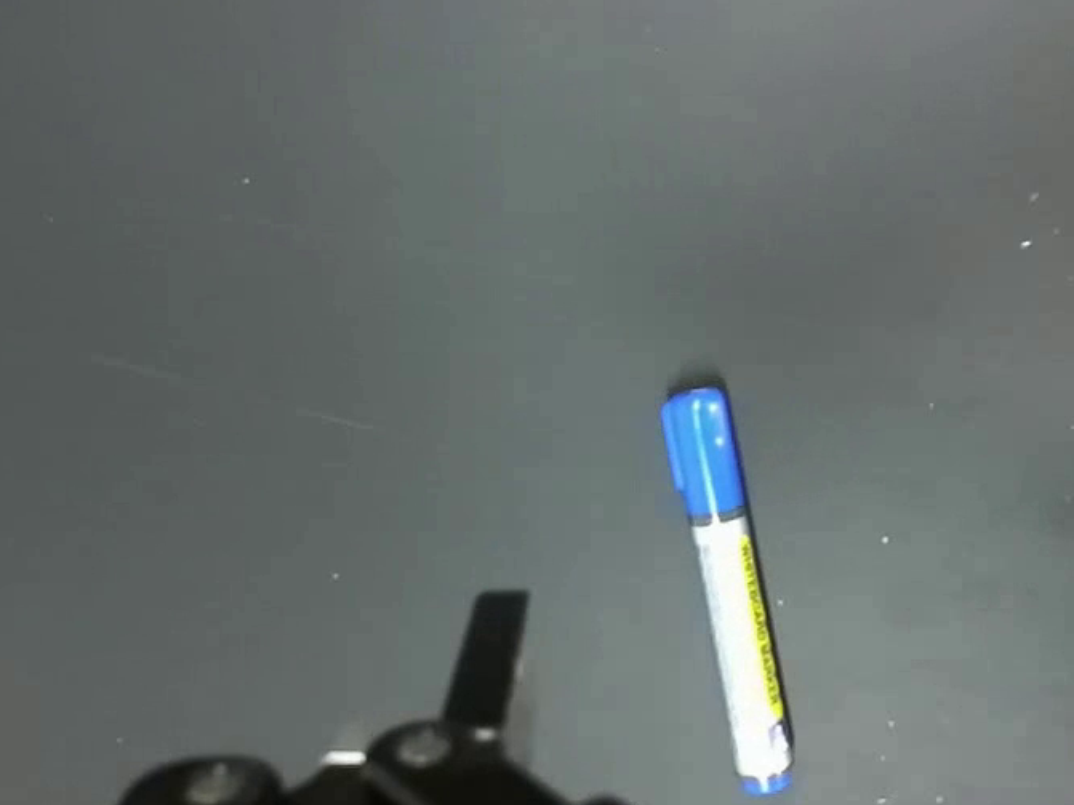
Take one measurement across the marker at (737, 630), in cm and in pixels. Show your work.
Actual size ≈ 13.3 cm
Edges: (690, 389), (769, 793)
Apparent size = sqrt((769 - 690)^2 + (793 - 389)^2) = 412 px
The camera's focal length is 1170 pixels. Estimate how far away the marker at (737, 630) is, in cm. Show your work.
Distance = focal length * actual size / apparent size = 1170 * 13.3 / 412 = 37.8 cm
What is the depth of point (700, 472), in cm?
35.2
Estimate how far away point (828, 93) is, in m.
0.335
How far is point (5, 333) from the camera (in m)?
0.398
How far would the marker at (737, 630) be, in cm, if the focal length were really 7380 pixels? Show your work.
Distance = focal length * actual size / apparent size = 7380 * 13.3 / 412 = 238.2 cm
